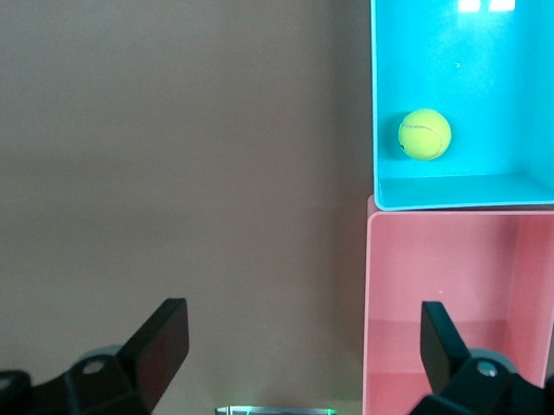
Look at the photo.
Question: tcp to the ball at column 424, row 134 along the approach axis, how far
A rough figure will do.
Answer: Estimated 34 cm.

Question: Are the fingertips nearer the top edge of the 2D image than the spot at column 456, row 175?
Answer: No.

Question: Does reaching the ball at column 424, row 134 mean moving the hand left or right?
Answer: right

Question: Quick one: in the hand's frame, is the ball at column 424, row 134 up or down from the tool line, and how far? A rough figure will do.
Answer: Looks like 6 cm up.

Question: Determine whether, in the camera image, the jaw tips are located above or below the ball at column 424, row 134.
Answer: In the camera image, the jaw tips are below the ball at column 424, row 134.

